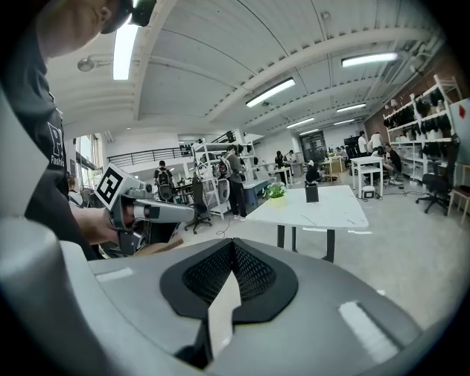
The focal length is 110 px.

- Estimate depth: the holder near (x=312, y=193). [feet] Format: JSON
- {"estimate_ft": 2.3}
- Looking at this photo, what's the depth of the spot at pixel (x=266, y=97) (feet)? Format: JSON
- {"estimate_ft": 6.5}
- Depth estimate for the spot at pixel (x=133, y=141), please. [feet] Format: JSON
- {"estimate_ft": 18.4}
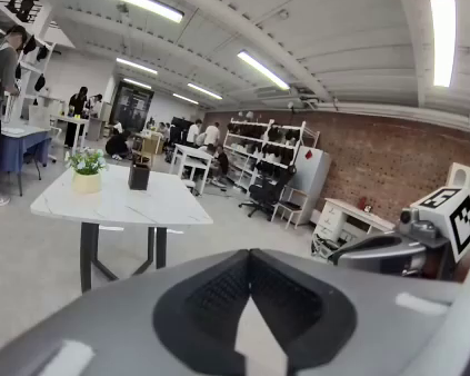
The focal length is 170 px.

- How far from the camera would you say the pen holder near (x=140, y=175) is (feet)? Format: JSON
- {"estimate_ft": 2.6}
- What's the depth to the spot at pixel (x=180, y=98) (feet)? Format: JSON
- {"estimate_ft": 17.2}
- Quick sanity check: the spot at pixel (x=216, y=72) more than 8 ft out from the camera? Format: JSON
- {"estimate": true}
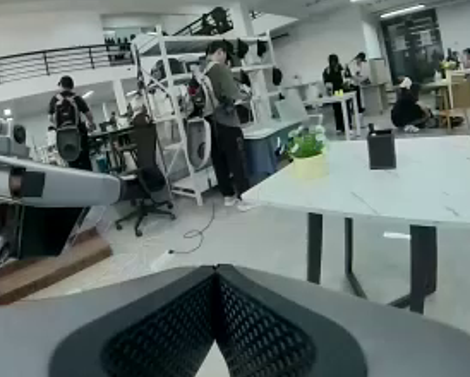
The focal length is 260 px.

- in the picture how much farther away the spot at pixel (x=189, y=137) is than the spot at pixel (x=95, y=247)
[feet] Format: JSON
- {"estimate_ft": 1.5}
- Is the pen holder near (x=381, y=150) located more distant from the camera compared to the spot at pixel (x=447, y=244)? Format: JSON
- {"estimate": false}
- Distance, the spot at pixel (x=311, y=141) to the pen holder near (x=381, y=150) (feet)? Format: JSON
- {"estimate_ft": 0.8}
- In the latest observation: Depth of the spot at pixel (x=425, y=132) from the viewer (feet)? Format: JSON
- {"estimate_ft": 11.2}
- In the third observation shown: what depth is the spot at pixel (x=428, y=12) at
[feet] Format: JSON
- {"estimate_ft": 13.4}
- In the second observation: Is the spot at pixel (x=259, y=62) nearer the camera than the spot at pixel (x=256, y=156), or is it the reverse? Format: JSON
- {"estimate": "spot at pixel (x=259, y=62)"}
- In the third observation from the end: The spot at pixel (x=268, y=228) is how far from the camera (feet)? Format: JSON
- {"estimate_ft": 6.0}
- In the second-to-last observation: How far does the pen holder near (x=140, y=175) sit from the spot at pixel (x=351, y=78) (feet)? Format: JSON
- {"estimate_ft": 11.2}
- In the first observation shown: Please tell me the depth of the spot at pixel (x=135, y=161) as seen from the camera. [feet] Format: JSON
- {"estimate_ft": 19.6}
